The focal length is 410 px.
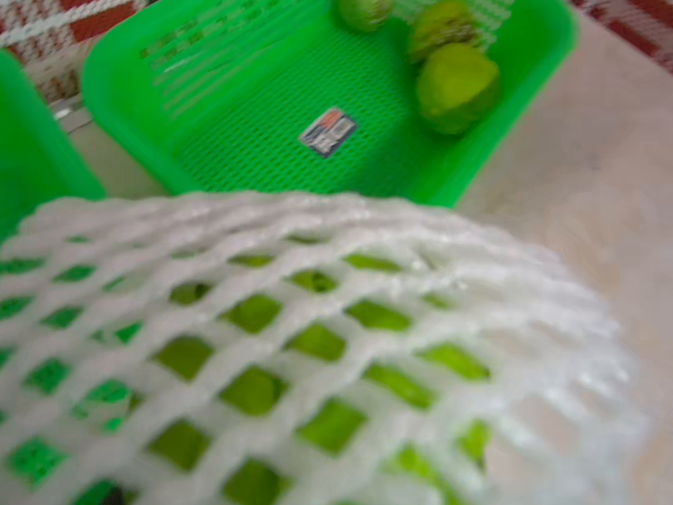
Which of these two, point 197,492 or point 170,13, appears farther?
point 170,13

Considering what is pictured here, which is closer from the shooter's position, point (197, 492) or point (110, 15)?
point (197, 492)

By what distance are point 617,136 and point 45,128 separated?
52.7cm

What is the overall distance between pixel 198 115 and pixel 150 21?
89mm

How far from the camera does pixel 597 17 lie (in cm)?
58.4

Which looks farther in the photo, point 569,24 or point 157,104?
point 569,24

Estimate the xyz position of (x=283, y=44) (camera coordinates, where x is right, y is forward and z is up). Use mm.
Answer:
(-57, 409, 204)

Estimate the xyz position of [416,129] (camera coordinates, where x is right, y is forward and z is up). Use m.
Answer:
(0.077, 0.405, 0.114)

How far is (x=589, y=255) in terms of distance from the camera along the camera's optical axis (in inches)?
15.16

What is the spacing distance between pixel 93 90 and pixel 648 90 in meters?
0.579

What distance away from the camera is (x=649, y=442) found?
1.069ft

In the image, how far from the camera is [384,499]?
0.155ft

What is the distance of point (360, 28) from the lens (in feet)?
1.412

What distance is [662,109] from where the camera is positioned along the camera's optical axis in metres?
0.486

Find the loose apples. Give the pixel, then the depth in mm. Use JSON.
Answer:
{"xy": [455, 87], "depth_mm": 356}

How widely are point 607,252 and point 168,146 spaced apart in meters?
0.397

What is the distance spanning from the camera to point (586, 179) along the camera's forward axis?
0.423 meters

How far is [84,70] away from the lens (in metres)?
0.257
